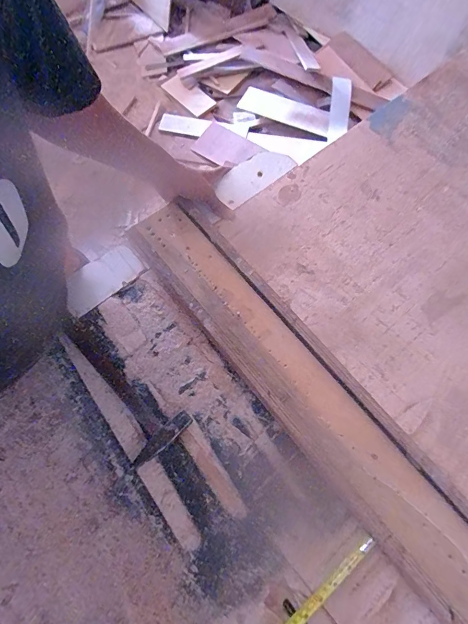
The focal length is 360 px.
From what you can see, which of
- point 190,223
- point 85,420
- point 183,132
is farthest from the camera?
point 183,132

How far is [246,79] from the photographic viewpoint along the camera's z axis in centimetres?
160.3

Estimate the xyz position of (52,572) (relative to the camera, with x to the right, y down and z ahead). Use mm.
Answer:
(-226, 325, 451)

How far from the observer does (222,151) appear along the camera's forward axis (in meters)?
1.61

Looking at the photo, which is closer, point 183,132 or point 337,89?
point 337,89

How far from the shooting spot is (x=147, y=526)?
47.3cm

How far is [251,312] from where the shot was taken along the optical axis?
56.0cm

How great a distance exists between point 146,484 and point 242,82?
168.9 cm

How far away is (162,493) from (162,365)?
0.574 ft

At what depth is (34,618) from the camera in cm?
43.4

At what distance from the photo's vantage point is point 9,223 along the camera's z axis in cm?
27.2

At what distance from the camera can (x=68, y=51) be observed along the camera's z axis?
375 mm

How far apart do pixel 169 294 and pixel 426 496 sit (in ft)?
1.50

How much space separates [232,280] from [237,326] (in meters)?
0.08

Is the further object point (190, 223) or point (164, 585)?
point (190, 223)

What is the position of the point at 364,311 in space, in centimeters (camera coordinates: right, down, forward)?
(21.2, -0.1, 58.8)

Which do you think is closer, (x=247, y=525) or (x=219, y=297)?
(x=247, y=525)

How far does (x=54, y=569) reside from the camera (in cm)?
45.2

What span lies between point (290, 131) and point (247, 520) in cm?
152.7

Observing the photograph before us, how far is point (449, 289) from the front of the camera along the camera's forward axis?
1.944 ft

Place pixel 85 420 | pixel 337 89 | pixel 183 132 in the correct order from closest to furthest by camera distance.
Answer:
pixel 85 420 < pixel 337 89 < pixel 183 132

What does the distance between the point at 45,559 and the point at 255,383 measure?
34.5 cm

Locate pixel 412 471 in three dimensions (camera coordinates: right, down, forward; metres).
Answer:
(0.237, 0.212, 0.482)
